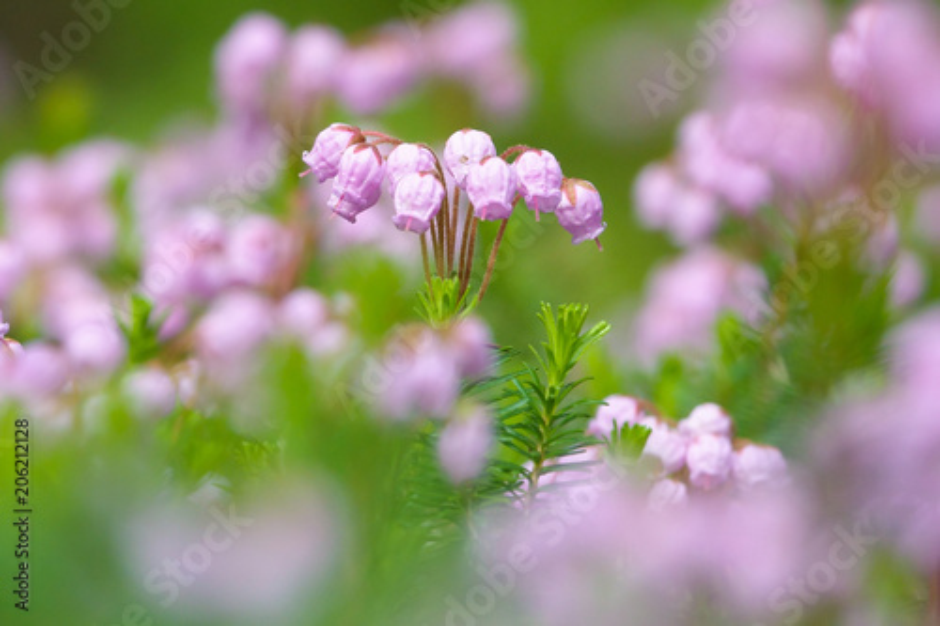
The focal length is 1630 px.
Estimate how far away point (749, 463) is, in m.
0.161
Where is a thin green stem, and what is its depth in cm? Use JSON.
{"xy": [493, 260], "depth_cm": 15.4}
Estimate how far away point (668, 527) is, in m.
0.164
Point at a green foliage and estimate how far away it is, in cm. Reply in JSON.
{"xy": [546, 401], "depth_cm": 15.0}
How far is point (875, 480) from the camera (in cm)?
18.6
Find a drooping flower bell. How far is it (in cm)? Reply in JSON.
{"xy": [358, 181], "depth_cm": 15.7}
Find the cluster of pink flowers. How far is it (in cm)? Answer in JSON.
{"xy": [461, 170], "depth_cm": 15.6}
